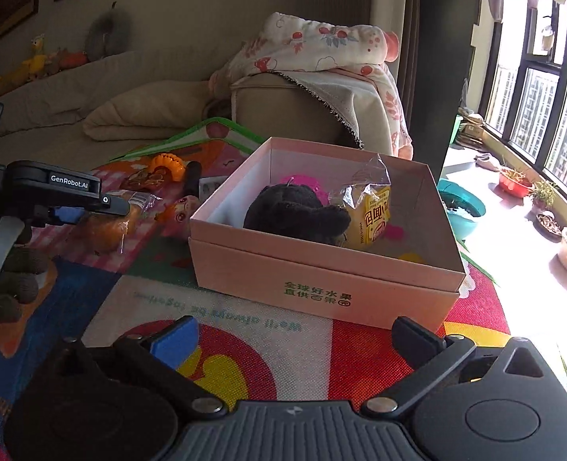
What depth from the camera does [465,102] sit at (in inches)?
109.16

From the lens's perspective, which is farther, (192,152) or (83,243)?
(192,152)

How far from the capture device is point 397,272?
0.590 ft

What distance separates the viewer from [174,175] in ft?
1.25

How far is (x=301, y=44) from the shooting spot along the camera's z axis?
47.0 cm

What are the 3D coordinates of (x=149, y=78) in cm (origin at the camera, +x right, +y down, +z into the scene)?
(-54.5, -62.3, 100.5)

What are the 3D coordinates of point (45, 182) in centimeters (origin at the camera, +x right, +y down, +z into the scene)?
(-16.7, -3.7, 15.7)

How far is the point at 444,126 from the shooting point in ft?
2.98

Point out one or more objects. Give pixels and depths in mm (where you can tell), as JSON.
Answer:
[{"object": "floral quilt", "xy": [322, 47], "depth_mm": 461}, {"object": "teal bowl", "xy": [461, 211]}, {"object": "yellow packet", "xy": [369, 218], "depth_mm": 245}, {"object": "black plush", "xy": [294, 214], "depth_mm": 204}, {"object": "open pink box", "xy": [330, 286], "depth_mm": 199}]

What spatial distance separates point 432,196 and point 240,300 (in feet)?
0.71

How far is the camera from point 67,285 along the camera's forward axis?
0.751ft

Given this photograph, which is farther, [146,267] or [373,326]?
[146,267]

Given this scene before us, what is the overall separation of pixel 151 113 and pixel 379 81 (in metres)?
0.55

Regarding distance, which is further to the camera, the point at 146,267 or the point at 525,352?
the point at 146,267

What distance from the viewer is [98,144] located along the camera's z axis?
2.409 ft

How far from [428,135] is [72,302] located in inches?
42.55

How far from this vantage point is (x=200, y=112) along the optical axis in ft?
2.12

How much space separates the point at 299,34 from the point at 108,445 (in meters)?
0.61
